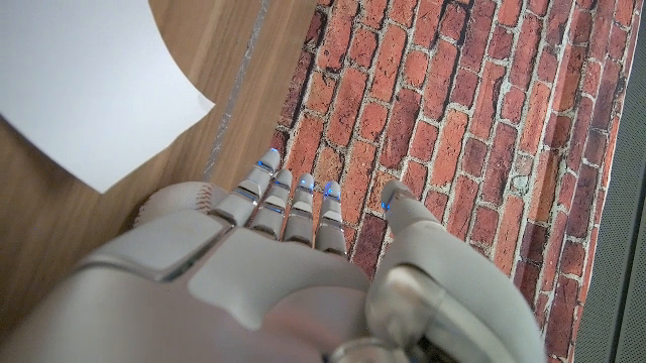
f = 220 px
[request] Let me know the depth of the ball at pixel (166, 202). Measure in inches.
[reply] Depth: 5.9 in.
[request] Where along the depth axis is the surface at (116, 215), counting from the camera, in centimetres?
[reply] The surface at (116, 215) sits about 14.2 cm away.
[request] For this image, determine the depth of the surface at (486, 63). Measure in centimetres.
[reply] Estimated at 58.0 cm.
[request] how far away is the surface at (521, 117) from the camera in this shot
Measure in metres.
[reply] I'd say 0.585 m.
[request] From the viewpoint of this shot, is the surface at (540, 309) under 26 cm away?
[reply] no
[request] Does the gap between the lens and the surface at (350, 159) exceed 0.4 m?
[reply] yes
